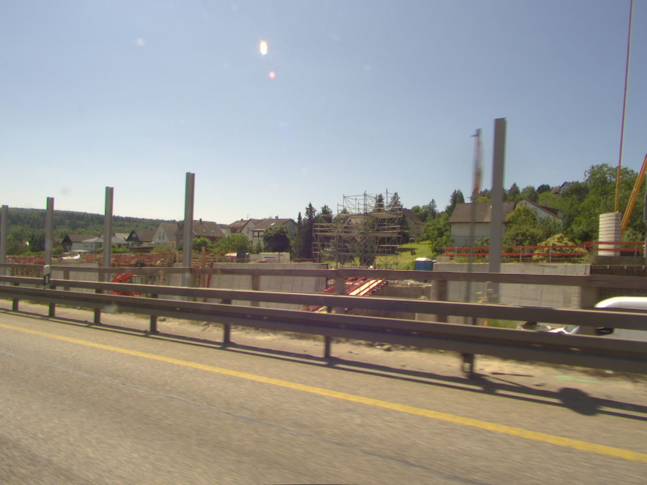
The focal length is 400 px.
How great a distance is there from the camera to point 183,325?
8.41 metres

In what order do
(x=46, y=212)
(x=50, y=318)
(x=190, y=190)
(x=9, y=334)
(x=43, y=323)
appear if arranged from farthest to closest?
(x=46, y=212)
(x=190, y=190)
(x=50, y=318)
(x=43, y=323)
(x=9, y=334)

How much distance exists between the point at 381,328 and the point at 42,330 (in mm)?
22383

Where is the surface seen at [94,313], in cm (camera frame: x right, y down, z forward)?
(-586, 176, 992)

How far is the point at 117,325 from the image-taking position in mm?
8328

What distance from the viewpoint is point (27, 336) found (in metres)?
7.13

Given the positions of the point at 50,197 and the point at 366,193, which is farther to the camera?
the point at 366,193

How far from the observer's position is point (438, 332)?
2336cm

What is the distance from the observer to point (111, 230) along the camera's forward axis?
16576mm

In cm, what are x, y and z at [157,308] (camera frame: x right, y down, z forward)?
(-310, 120, 729)

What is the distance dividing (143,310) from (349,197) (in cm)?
3680

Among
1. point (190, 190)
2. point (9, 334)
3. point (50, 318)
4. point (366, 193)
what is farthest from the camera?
point (366, 193)

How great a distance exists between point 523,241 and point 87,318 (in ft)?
191

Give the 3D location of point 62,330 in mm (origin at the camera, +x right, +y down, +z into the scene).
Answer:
(-5211, 1687, 7734)

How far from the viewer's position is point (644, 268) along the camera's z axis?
79.4 feet

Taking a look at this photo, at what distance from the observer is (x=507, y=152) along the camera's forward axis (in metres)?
9.02

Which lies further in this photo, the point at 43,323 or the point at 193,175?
the point at 193,175

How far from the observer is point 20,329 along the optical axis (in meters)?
7.90

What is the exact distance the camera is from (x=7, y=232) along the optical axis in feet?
70.8

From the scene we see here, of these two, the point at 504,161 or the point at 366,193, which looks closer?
the point at 504,161

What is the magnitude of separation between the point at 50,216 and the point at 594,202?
77329mm

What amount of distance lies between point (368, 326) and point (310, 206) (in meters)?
42.7

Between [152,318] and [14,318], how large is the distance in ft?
13.6
